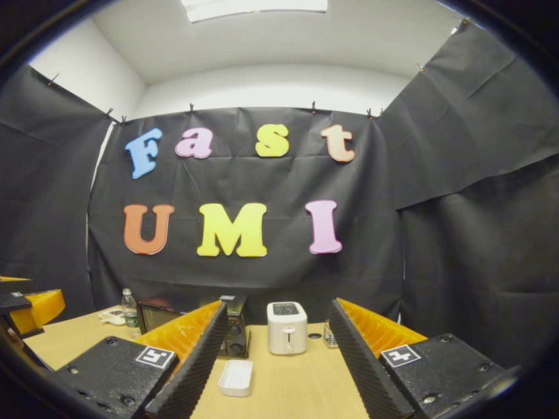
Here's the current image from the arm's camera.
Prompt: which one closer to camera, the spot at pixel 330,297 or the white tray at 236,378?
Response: white tray at 236,378

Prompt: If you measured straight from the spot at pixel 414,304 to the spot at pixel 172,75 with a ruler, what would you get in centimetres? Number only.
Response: 312.5

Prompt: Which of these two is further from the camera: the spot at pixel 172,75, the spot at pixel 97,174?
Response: spot at pixel 172,75

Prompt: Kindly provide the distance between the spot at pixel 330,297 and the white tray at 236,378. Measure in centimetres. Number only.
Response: 68.3

